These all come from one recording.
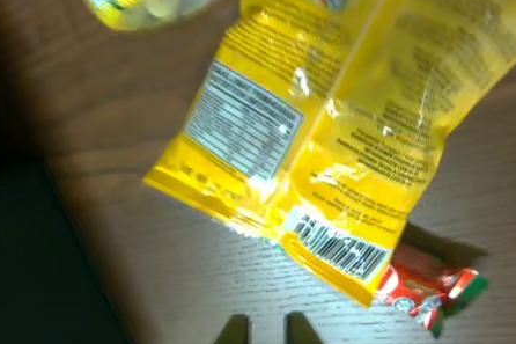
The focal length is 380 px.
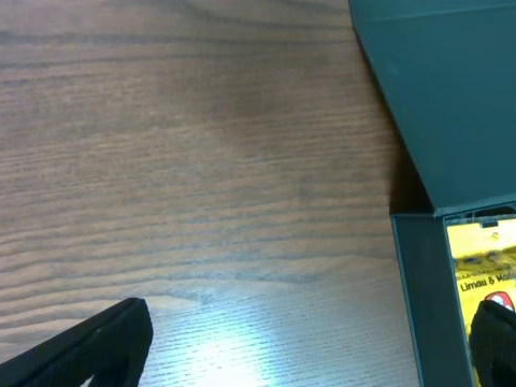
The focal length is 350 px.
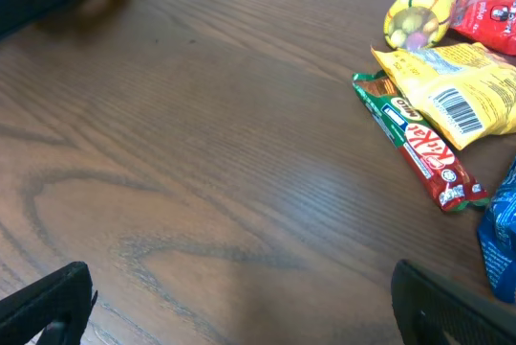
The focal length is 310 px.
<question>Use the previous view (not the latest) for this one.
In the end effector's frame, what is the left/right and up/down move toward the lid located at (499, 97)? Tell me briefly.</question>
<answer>I'd say 14.2 cm to the right and 2.3 cm up.</answer>
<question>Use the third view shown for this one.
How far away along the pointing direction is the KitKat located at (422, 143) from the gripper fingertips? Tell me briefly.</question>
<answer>Estimated 14.2 cm.</answer>
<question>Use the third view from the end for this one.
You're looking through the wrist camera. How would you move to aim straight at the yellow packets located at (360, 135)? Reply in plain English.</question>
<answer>3.2 cm to the right and 4.0 cm up, then it's aligned.</answer>
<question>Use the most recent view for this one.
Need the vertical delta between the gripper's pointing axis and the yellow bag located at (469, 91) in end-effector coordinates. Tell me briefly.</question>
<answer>Jog 3.1 cm up.</answer>
